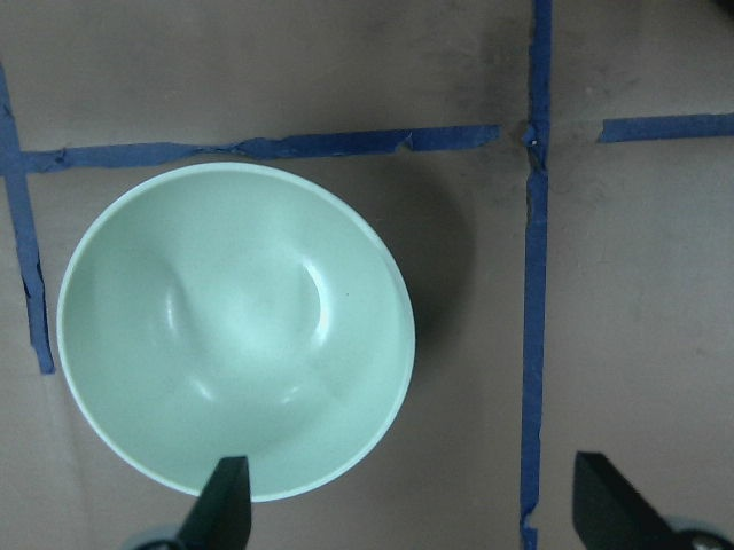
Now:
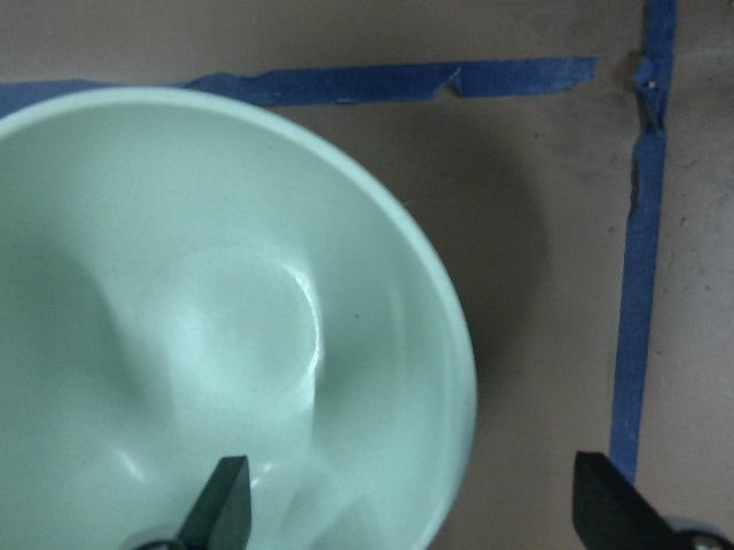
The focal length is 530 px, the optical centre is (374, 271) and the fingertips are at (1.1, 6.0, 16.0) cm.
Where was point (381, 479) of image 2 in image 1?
[361, 399]
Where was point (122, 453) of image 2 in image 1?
[194, 385]
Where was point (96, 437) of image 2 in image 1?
[178, 374]
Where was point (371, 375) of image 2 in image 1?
[356, 332]
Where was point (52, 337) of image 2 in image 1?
[148, 309]
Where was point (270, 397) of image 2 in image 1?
[289, 350]
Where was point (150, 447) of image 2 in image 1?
[212, 382]
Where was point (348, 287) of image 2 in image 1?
[341, 275]
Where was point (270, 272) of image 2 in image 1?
[289, 265]
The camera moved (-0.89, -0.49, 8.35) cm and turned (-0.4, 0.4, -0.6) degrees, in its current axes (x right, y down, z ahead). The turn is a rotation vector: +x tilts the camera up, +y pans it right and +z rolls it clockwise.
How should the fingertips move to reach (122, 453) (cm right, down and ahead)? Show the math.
Same point in image 1: (194, 385)
Lens distortion: small
With the camera's turn undone = (194, 385) rotated by (0.4, -0.4, 0.6) degrees = (189, 379)
Shift in y = 379 - 453 = -74 px
Pixels from centre = 379 - 271 = 108 px
Depth = (focal length * move down - pixels from centre * move ahead) / shift = (530 * (-0.49) - 108 * 8.35) / (-74) = (-259.7 - 901.8) / (-74) = -1161.5 / (-74) = 15.7 cm
Right of the camera = (x - centre x) * depth / focal length = (122 - 374) * 15.7 / 530 = -7.5 cm
Down from the camera = (y - centre y) * depth / focal length = (453 - 271) * 15.7 / 530 = 5.4 cm
Offset = (right, down, depth) - fingertips = (-7.5, 5.4, 15.7) - (1.1, 6.0, 16.0) = (-8.6, -0.6, -0.3) cm
Would closing now pinch that exact spot? no
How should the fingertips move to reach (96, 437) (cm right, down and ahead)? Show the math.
Same point in image 1: (178, 374)
Lens distortion: small
With the camera's turn undone = (178, 374) rotated by (0.4, -0.4, 0.6) degrees = (173, 368)
Shift in x = 173 - 96 = 77 px
Pixels from centre = 173 - 374 = -201 px
Depth = (focal length * move right - pixels from centre * move ahead) / shift = (530 * (-0.89) - (-201) * 8.35) / 77 = (-471.7 - (-1678.35)) / 77 = 1206.65 / 77 = 15.7 cm
Right of the camera = (x - centre x) * depth / focal length = (96 - 374) * 15.7 / 530 = -8.2 cm
Down from the camera = (y - centre y) * depth / focal length = (437 - 271) * 15.7 / 530 = 4.9 cm
Offset = (right, down, depth) - fingertips = (-8.2, 4.9, 15.7) - (1.1, 6.0, 16.0) = (-9.3, -1.1, -0.3) cm
Would closing now pinch that exact spot? no
